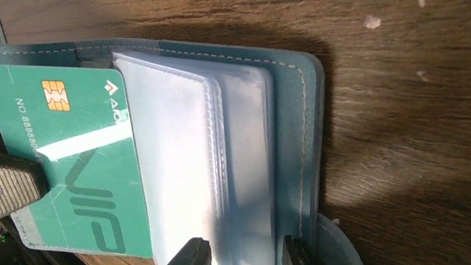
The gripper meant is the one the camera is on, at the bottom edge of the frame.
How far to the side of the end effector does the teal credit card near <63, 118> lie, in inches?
That's 2.6 in left.
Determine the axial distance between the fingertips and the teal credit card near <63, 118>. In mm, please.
Around 40 mm to go.
